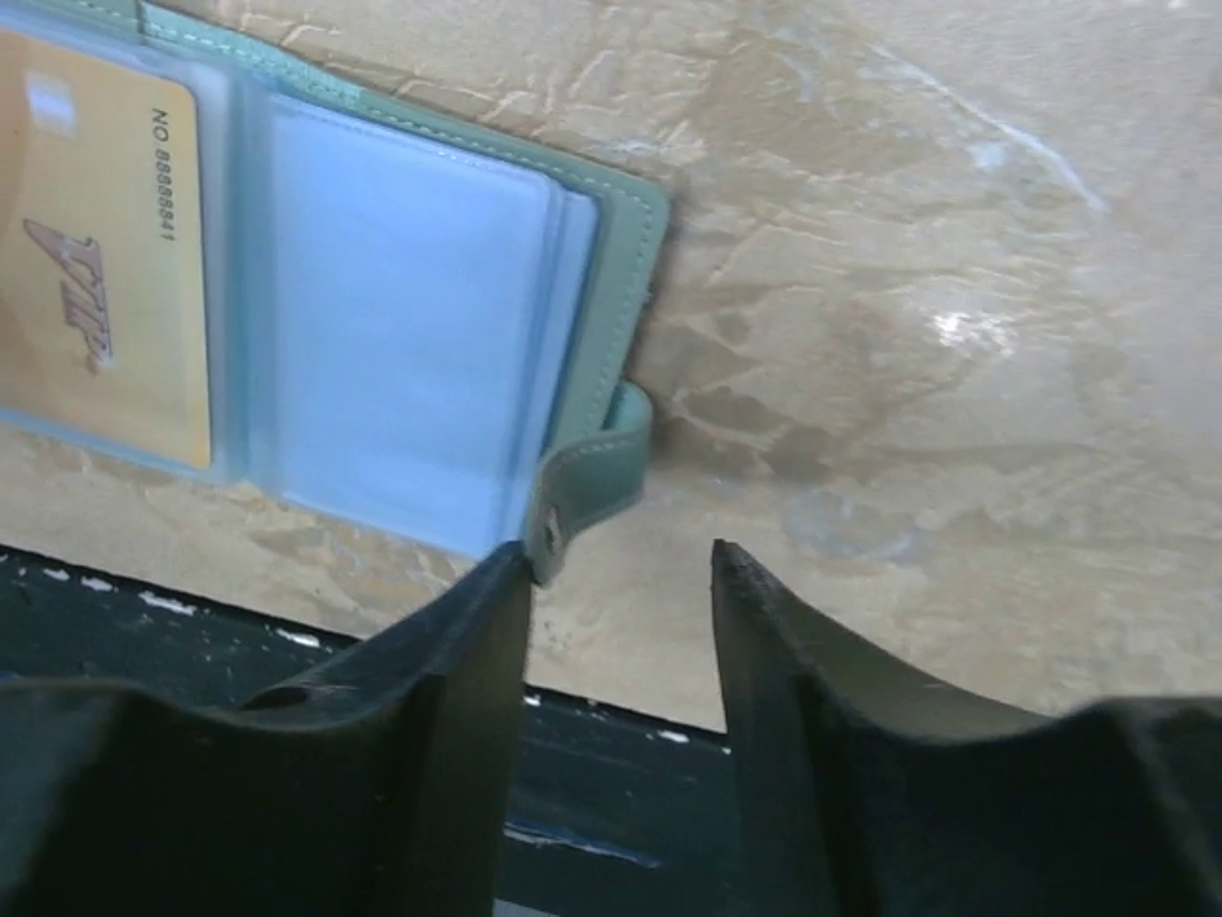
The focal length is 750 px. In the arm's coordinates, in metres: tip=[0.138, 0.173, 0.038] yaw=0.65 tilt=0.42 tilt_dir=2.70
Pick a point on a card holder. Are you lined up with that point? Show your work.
Card holder: pixel (426, 277)
Where the gripper would land: (637, 509)
Gap right in the picture ≈ -0.040 m
Gap up in the picture ≈ 0.051 m
Picture right, in the arm's axes = (cos(yaw), sin(yaw)) = (cos(0.65), sin(0.65)) = (0.796, 0.605)
Picture up, in the arm's axes = (-sin(yaw), cos(yaw)) = (-0.605, 0.796)
Move = gap right * picture right + gap up * picture up = -0.040 * (0.796, 0.605) + 0.051 * (-0.605, 0.796) = (-0.063, 0.016) m
Target = tip + move = (0.138, 0.173) + (-0.063, 0.016) = (0.075, 0.189) m
Length of the move = sqrt((-0.063)^2 + 0.016^2) = 0.065 m
Lined up (within 0.02 m)? 0.065 >= 0.02, so no
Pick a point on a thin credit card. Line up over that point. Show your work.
Thin credit card: pixel (104, 335)
Where the gripper would land: (637, 509)
Gap right in the picture ≈ -0.122 m
Gap up in the picture ≈ 0.033 m
Picture right, in the arm's axes = (cos(yaw), sin(yaw)) = (cos(0.65), sin(0.65)) = (0.796, 0.605)
Picture up, in the arm's axes = (-sin(yaw), cos(yaw)) = (-0.605, 0.796)
Move = gap right * picture right + gap up * picture up = -0.122 * (0.796, 0.605) + 0.033 * (-0.605, 0.796) = (-0.117, -0.048) m
Target = tip + move = (0.138, 0.173) + (-0.117, -0.048) = (0.021, 0.125) m
Length of the move = sqrt((-0.117)^2 + (-0.048)^2) = 0.126 m
Lined up before the move (within 0.02 m)? 0.126 >= 0.02, so no
